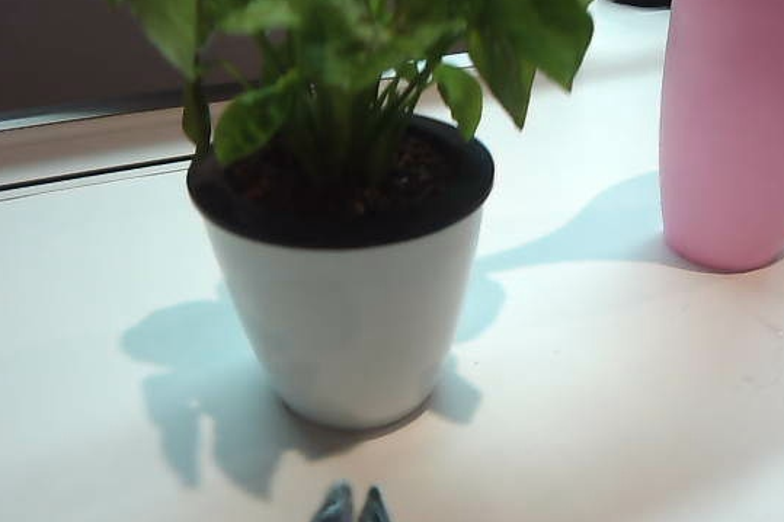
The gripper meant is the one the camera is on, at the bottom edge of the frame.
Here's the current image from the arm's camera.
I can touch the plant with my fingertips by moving 0.8 inches left, 1.6 inches up and 6.1 inches forward.
